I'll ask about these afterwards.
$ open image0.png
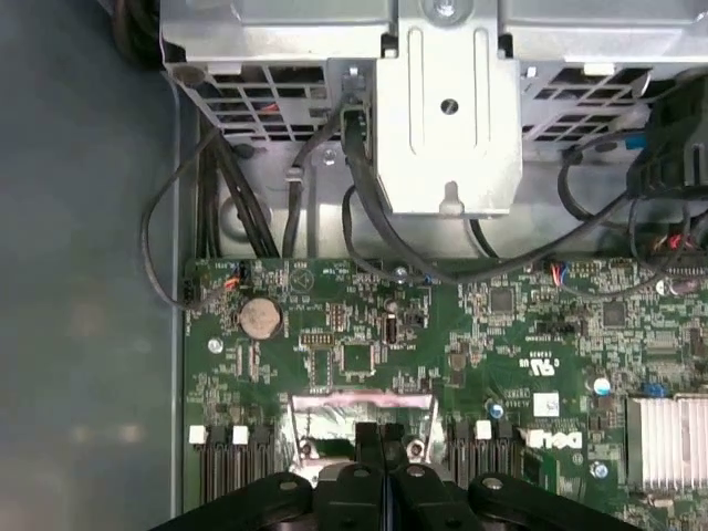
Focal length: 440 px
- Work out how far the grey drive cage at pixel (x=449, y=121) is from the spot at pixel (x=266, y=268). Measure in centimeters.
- 12 centimetres.
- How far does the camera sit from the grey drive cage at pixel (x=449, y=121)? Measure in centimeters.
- 14 centimetres.
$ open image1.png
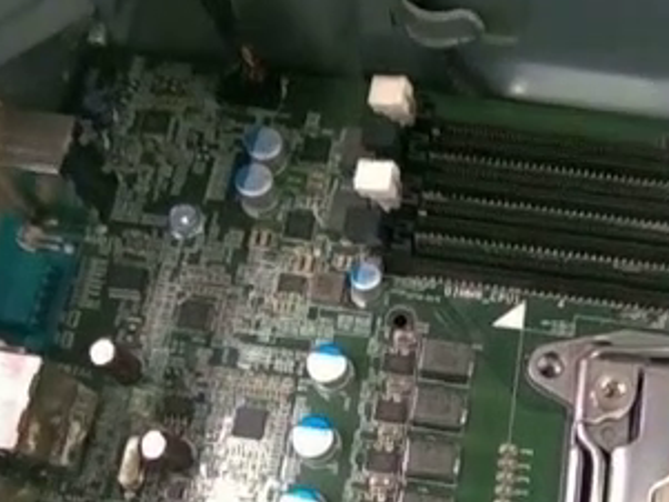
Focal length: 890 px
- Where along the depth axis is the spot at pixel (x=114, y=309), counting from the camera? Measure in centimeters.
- 19 centimetres.
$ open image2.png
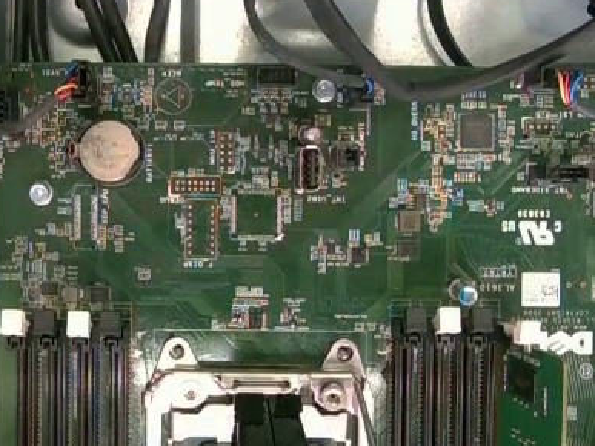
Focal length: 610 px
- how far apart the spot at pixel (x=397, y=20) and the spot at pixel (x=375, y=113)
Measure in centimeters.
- 4 centimetres.
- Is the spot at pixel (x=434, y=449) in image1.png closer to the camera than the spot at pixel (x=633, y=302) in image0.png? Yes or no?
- Yes.
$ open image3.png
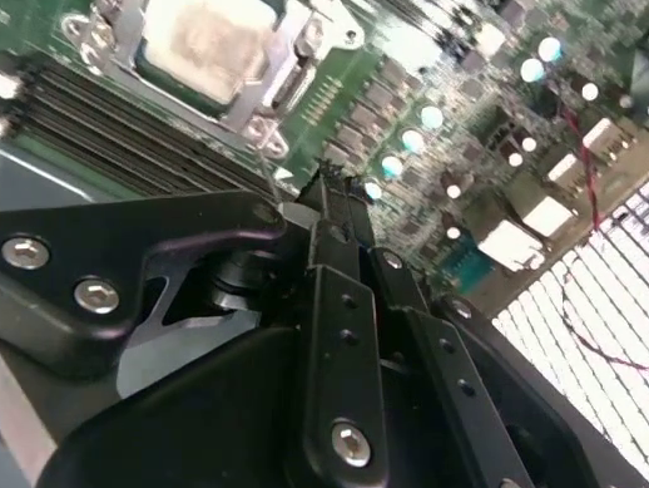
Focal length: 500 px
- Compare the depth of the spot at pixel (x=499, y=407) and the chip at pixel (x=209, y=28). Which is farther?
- The chip at pixel (x=209, y=28).
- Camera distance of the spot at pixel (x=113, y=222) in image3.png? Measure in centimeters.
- 8 centimetres.
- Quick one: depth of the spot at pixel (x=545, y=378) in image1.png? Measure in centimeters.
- 18 centimetres.
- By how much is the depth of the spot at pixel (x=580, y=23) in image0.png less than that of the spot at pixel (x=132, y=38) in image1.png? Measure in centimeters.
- 7 centimetres.
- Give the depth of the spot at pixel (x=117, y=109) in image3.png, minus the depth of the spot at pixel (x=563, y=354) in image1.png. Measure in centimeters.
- 3 centimetres.
